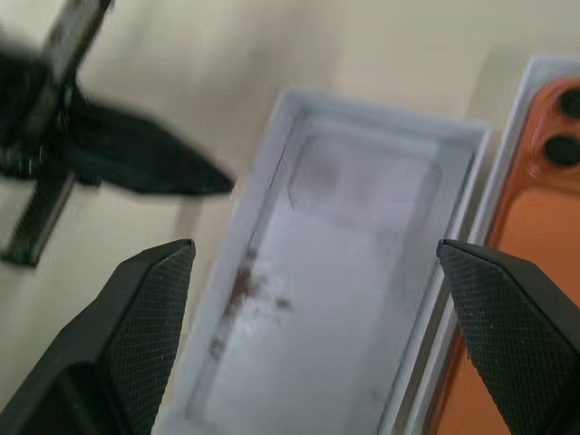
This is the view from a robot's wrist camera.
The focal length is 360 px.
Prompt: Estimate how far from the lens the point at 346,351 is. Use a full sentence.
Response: Relative to the camera, the point at 346,351 sits at a depth of 161 mm.

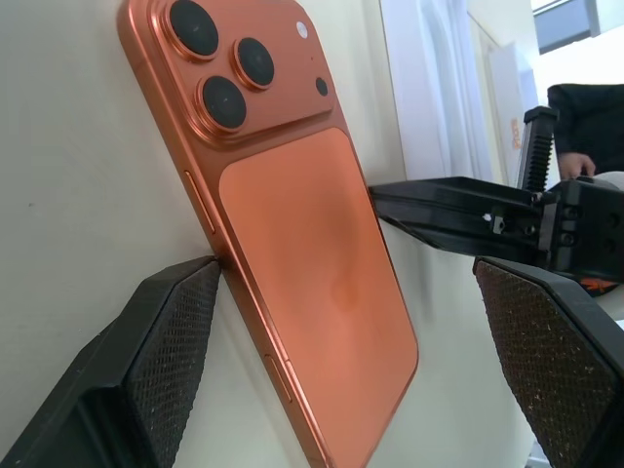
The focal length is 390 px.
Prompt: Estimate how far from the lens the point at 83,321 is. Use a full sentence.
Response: Relative to the camera, the point at 83,321 sits at a depth of 78 mm.

